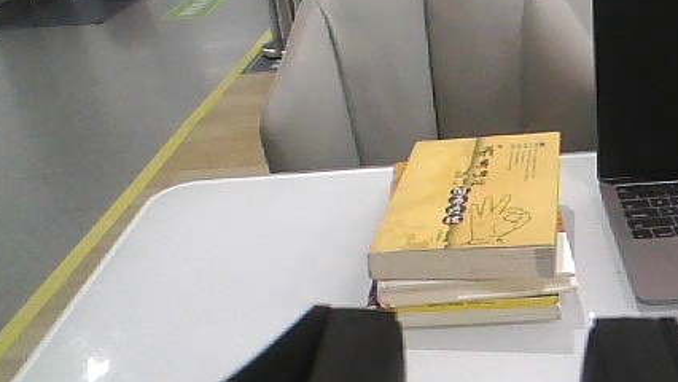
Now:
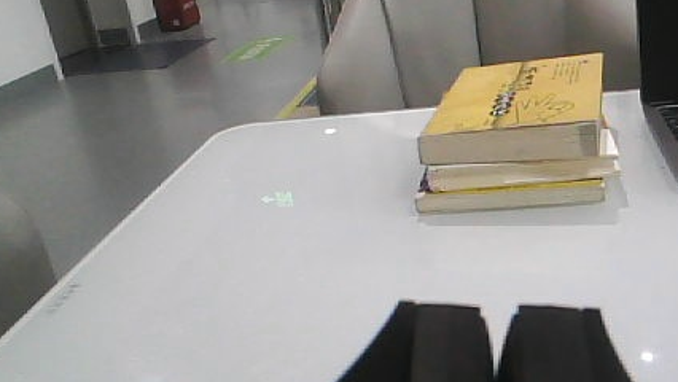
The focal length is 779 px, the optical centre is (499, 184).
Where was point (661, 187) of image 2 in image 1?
[618, 297]
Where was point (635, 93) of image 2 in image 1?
[592, 158]
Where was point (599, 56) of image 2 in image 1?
[556, 136]
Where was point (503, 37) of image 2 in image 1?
[458, 72]
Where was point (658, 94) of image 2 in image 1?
[615, 168]
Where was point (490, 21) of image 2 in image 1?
[445, 51]
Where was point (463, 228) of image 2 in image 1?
[415, 353]
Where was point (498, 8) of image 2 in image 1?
[453, 38]
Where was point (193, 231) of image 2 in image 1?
[129, 345]
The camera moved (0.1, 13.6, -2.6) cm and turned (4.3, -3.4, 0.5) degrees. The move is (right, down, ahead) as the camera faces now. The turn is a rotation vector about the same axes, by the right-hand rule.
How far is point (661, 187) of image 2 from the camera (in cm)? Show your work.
Same point in image 1: (618, 297)
Lens distortion: small
Corrected for the turn = (618, 297) rotated by (-4.3, 3.4, -0.5) degrees = (669, 358)
Shift in y = 358 - 187 = 171 px
Pixels from centre = 358 - 184 = 174 px
Depth = (focal length · move down - pixels from centre · move ahead) / shift = (779 · 13.6 - 174 · (-2.6)) / 171 = (10594.4 - (-452.4)) / 171 = 11046.8 / 171 = 64.6 cm
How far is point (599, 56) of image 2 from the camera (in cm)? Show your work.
Same point in image 1: (556, 136)
Lens distortion: small
Corrected for the turn = (556, 136) rotated by (-4.3, 3.4, -0.5) degrees = (602, 194)
Shift in y = 194 - 56 = 138 px
Pixels from centre = 194 - 184 = 10 px
Depth = (focal length · move down - pixels from centre · move ahead) / shift = (779 · 13.6 - 10 · (-2.6)) / 138 = (10594.4 - (-26)) / 138 = 10620.4 / 138 = 77.0 cm
